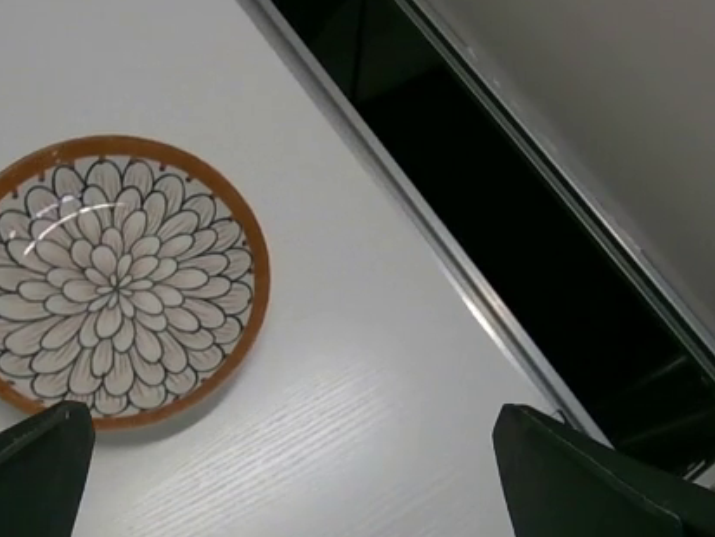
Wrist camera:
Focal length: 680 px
Q1. between pixel (702, 28) and pixel (35, 317) which is further from camera
A1. pixel (702, 28)

Q2. I want the one farther from the camera, pixel (83, 196) or pixel (104, 517).
A2. pixel (83, 196)

Q3. depth of pixel (38, 215)
[metres]
A3. 0.453

Q4. If I'm looking through this camera, how far away is pixel (83, 399), in metres?
A4. 0.405

Q5. If I drew a straight line from pixel (702, 28) to pixel (35, 317), how long would it be, in metres?
A5. 0.505

Q6. Give an estimate of the distance between pixel (104, 517) and pixel (19, 314). [metres]
A6. 0.142

